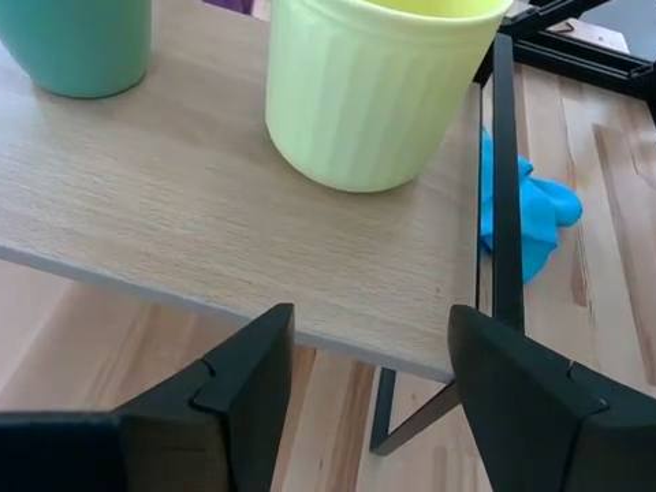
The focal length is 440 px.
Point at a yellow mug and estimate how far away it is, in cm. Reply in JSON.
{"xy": [369, 89], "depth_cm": 15.4}
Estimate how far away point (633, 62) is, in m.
0.606
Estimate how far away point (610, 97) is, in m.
0.593
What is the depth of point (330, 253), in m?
0.188
